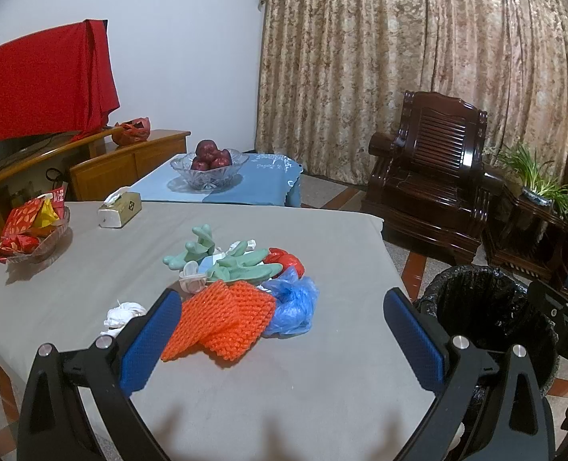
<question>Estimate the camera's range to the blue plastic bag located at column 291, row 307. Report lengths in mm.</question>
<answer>around 327mm</answer>
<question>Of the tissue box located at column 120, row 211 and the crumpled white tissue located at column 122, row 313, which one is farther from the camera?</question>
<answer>the tissue box</answer>
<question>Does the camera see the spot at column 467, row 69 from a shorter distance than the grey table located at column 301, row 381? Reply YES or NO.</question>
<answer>NO</answer>
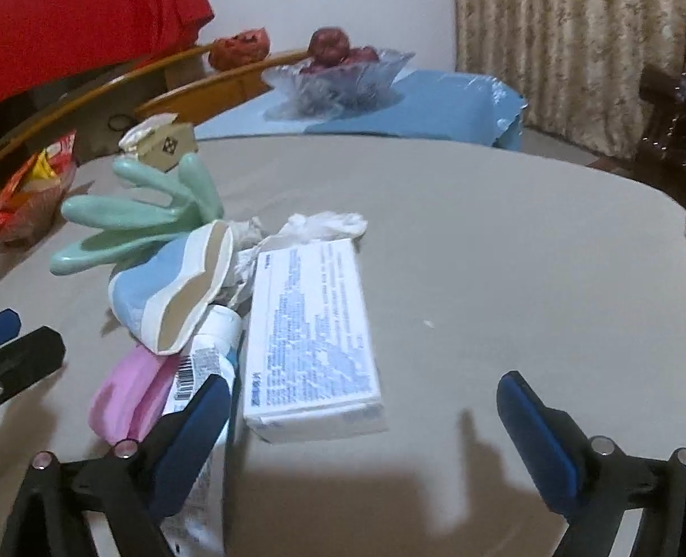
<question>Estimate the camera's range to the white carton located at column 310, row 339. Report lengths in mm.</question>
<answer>around 147mm</answer>
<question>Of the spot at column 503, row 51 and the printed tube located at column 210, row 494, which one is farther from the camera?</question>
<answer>the spot at column 503, row 51</answer>
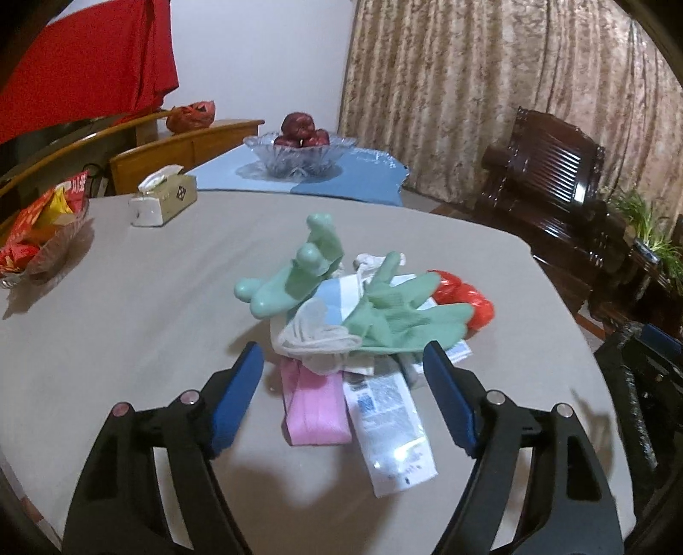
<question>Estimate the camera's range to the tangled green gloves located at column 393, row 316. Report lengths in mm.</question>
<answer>around 189mm</answer>
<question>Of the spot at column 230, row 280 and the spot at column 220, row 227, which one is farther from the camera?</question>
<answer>the spot at column 220, row 227</answer>
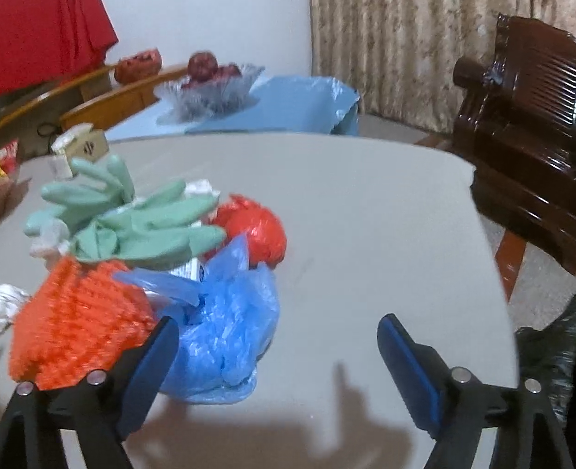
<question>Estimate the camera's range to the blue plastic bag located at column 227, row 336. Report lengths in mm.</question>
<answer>around 140mm</answer>
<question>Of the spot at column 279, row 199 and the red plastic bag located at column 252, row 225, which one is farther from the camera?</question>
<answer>the spot at column 279, row 199</answer>
